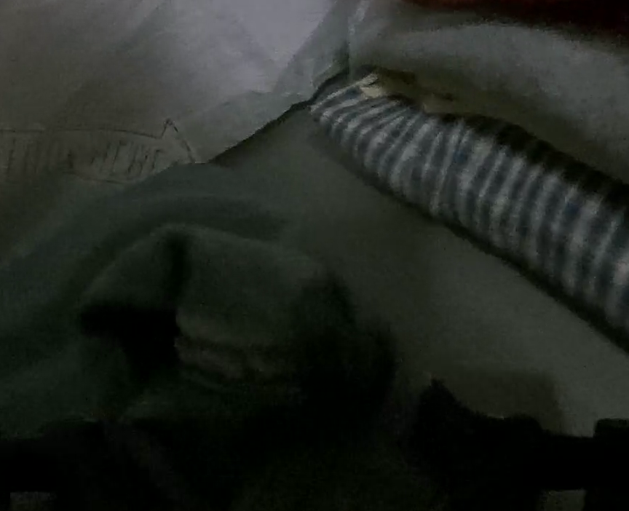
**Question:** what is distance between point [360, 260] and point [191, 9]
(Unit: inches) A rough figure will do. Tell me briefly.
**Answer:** The straight-line distance between point [360, 260] and point [191, 9] is 7 in.

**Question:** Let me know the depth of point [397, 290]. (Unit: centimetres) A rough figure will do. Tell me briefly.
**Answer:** Point [397, 290] is at a depth of 19 cm.

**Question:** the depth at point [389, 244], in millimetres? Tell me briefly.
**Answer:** Looking through the camera, point [389, 244] is about 203 mm away.

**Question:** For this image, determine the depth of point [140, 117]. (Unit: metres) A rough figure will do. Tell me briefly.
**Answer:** In camera coordinates, point [140, 117] has a depth of 0.31 m.

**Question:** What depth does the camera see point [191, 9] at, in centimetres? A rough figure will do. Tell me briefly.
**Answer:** Looking through the camera, point [191, 9] is about 28 cm away.

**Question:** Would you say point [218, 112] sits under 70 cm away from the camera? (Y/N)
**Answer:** Y

